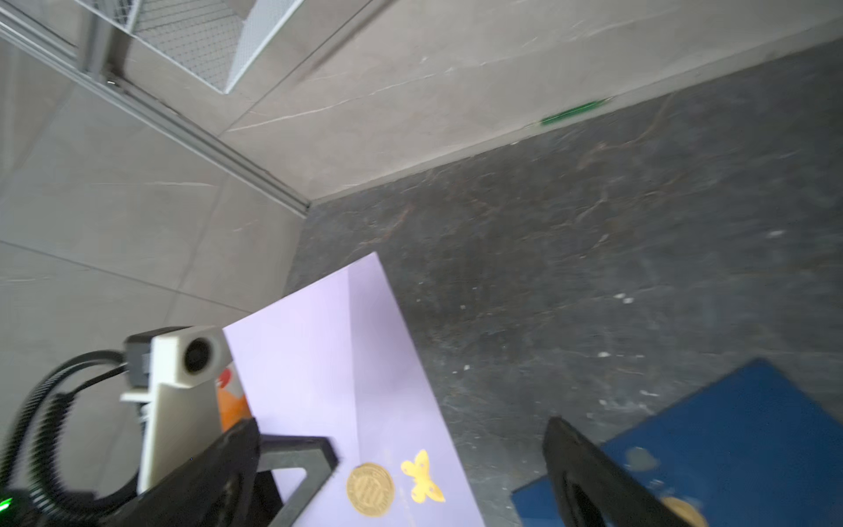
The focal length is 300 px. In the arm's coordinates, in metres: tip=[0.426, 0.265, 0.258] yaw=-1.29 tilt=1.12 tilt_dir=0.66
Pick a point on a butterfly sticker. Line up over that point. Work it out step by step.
Butterfly sticker: pixel (421, 478)
Where the gripper would land: (573, 443)
Error right in the picture: about -0.034 m
Error up in the picture: about -0.016 m
Picture right, in the arm's axes = (cos(yaw), sin(yaw)) = (cos(-1.29), sin(-1.29)) = (0.277, -0.961)
Picture up, in the arm's axes = (-sin(yaw), cos(yaw)) = (0.961, 0.277)
Move = error right * picture right + error up * picture up = -0.034 * (0.277, -0.961) + (-0.016) * (0.961, 0.277) = (-0.025, 0.028) m
New position = tip + move = (0.426, 0.265) + (-0.025, 0.028) = (0.401, 0.293) m
Length of the move = sqrt((-0.025)^2 + 0.028^2) = 0.038 m
Lined up before moving (within 0.02 m)? 0.038 >= 0.02, so no
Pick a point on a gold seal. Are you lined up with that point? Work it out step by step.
Gold seal: pixel (371, 488)
Where the gripper would land: (573, 443)
Error right in the picture: about -0.058 m
Error up in the picture: about -0.021 m
Picture right, in the arm's axes = (cos(yaw), sin(yaw)) = (cos(-1.29), sin(-1.29)) = (0.277, -0.961)
Picture up, in the arm's axes = (-sin(yaw), cos(yaw)) = (0.961, 0.277)
Move = error right * picture right + error up * picture up = -0.058 * (0.277, -0.961) + (-0.021) * (0.961, 0.277) = (-0.036, 0.050) m
New position = tip + move = (0.426, 0.265) + (-0.036, 0.050) = (0.390, 0.315) m
Length of the move = sqrt((-0.036)^2 + 0.050^2) = 0.062 m
Lined up (within 0.02 m)? 0.062 >= 0.02, so no
